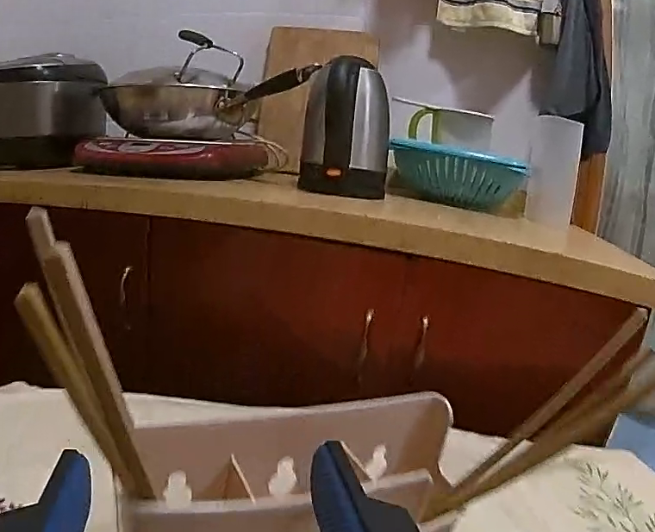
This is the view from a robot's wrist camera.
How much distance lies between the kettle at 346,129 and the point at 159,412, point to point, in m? 0.513 meters
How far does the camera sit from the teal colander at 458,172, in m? 0.934 meters
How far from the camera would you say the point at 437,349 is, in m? 0.708 meters
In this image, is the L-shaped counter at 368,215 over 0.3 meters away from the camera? Yes
